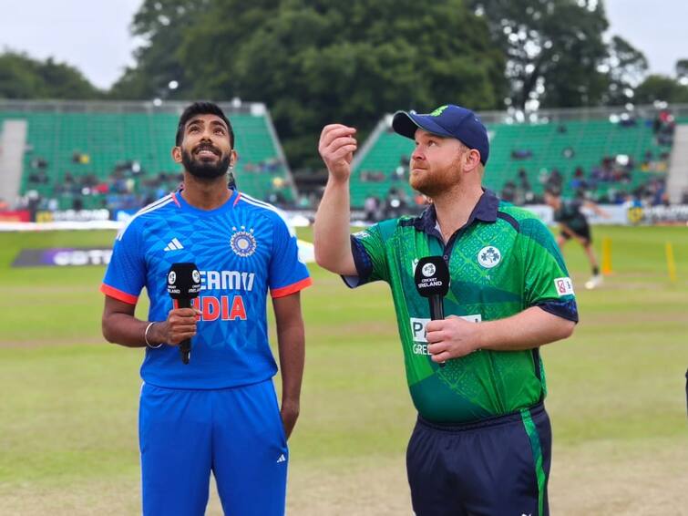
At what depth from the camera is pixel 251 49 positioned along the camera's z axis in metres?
75.7

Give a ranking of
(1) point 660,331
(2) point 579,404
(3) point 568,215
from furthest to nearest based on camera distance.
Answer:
(3) point 568,215, (1) point 660,331, (2) point 579,404

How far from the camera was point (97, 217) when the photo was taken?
5019 cm

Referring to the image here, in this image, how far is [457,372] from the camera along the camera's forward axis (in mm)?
4266

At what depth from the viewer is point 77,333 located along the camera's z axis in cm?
1577

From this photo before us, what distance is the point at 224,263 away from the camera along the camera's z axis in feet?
15.2

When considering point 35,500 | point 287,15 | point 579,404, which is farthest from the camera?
point 287,15

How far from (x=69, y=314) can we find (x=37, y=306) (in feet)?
5.09

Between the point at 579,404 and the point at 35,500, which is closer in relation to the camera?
the point at 35,500

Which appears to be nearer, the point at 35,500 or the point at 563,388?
the point at 35,500

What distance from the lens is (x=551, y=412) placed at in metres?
9.91

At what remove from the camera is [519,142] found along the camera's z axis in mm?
67625

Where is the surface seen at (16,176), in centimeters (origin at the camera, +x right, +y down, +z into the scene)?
(-2017, -503, 6166)

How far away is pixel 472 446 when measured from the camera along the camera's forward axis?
13.9 ft

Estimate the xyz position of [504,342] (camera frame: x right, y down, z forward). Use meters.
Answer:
(0.66, 0.35, 4.14)

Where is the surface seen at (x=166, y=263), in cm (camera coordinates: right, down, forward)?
(-82, 3, 460)

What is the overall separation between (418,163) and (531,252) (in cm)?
62

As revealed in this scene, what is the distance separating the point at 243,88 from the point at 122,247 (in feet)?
248

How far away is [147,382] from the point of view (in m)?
4.66

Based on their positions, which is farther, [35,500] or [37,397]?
[37,397]

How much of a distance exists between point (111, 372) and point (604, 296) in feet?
37.7

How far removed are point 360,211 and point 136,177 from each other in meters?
16.0

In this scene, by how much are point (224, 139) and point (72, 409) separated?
243 inches
